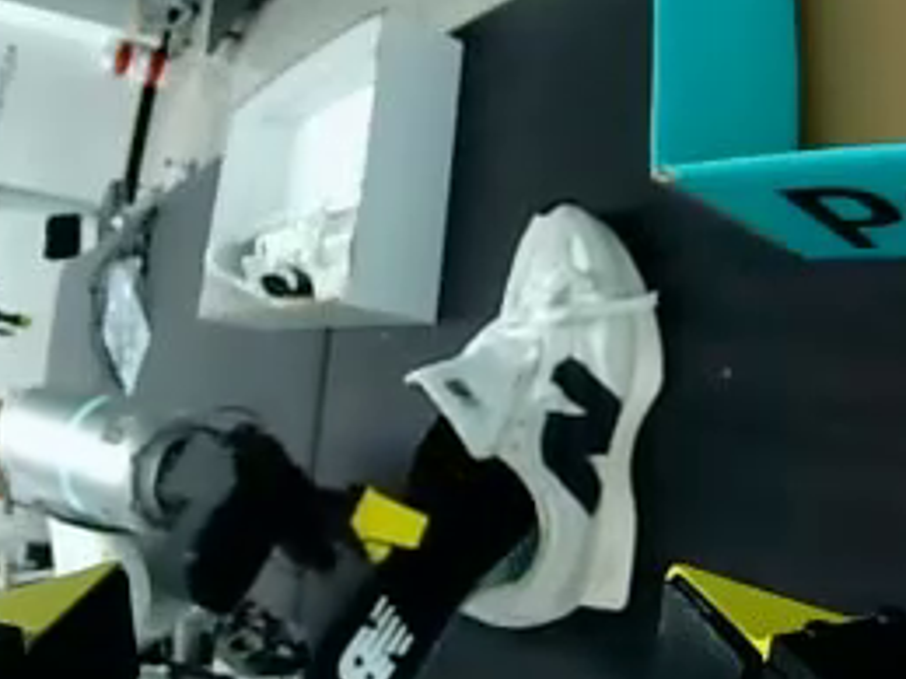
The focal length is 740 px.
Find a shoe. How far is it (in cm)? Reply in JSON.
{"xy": [554, 386], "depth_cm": 45.3}
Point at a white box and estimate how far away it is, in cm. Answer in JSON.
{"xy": [369, 166], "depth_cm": 65.1}
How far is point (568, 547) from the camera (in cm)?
43.4
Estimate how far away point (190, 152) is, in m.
4.17
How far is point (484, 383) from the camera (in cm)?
44.0
